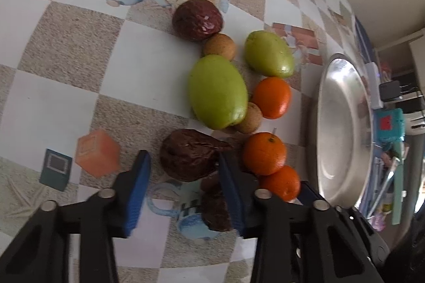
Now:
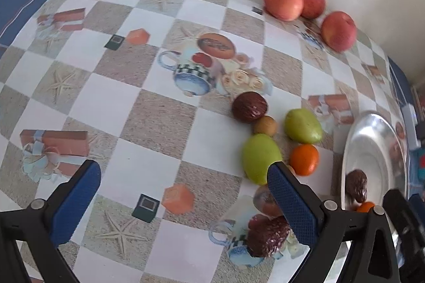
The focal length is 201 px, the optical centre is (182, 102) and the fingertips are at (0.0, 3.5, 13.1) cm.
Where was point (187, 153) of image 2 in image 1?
[107, 83]
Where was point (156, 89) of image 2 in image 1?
[71, 0]
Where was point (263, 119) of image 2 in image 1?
[218, 37]
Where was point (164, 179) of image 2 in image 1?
[77, 124]
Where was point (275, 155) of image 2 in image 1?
[238, 85]
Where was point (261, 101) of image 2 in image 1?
[216, 12]
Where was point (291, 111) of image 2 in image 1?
[253, 32]
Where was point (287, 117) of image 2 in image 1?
[249, 40]
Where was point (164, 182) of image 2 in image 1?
[77, 130]
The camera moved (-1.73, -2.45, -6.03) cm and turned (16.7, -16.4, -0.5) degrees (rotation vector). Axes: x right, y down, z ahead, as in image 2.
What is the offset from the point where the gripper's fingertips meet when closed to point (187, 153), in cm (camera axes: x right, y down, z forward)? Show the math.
In image 1: (107, 83)
Lens distortion: too large to triangulate
Depth ≈ 19.6 cm
Right of the camera ≈ 0.6 cm
Down from the camera ≈ 5.1 cm
Offset = (right, down, depth) − fingertips = (0.6, 5.1, 19.6) − (0.0, 3.5, 13.1) = (0.6, 1.6, 6.5) cm
Between the fingers? no
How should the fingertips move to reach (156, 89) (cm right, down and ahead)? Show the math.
In image 1: (71, 0)
Lens distortion: too large to triangulate
Depth ≈ 22.4 cm
Right of the camera = (x − centre x) × depth / focal length = (156 − 182) × 22.4 / 201 = -2.9 cm
Down from the camera = (y − centre y) × depth / focal length = (89 − 102) × 22.4 / 201 = -1.4 cm
Offset = (right, down, depth) − fingertips = (-2.9, -1.4, 22.4) − (0.0, 3.5, 13.1) = (-2.9, -4.9, 9.3) cm
Between the fingers? no
